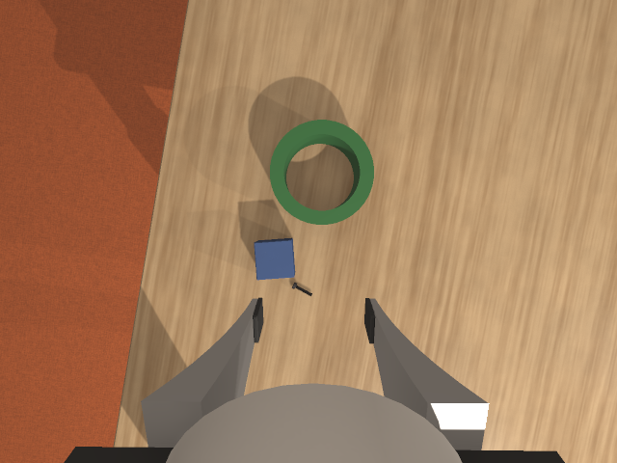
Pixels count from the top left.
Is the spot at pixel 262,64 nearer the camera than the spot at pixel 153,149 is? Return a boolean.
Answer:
True
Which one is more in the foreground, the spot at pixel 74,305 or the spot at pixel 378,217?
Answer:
spot at pixel 378,217
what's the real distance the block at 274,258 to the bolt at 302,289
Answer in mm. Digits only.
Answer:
59
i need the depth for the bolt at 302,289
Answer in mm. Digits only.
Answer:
418
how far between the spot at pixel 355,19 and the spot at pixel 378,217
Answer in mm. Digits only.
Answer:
221
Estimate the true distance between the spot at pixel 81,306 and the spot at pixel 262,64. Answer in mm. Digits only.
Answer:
1314
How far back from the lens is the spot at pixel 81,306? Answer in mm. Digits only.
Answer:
1365
